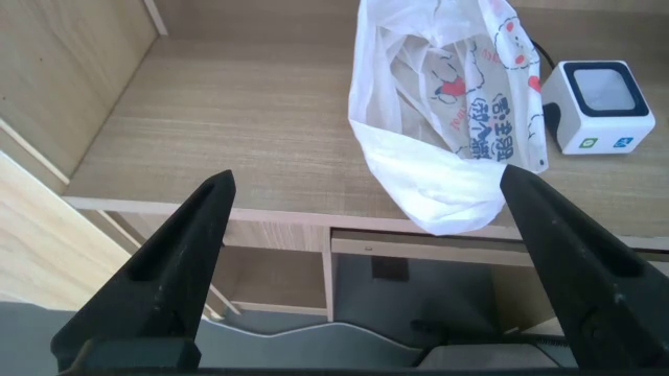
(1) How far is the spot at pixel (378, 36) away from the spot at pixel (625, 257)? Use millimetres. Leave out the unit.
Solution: 468
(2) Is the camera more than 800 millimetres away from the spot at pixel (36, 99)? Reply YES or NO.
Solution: NO
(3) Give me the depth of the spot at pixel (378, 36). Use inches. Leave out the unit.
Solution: 19.1
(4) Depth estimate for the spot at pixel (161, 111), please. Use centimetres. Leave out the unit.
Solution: 47.7
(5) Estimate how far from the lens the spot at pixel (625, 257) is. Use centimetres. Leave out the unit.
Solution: 8.4
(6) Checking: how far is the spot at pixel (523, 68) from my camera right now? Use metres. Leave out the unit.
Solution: 0.410
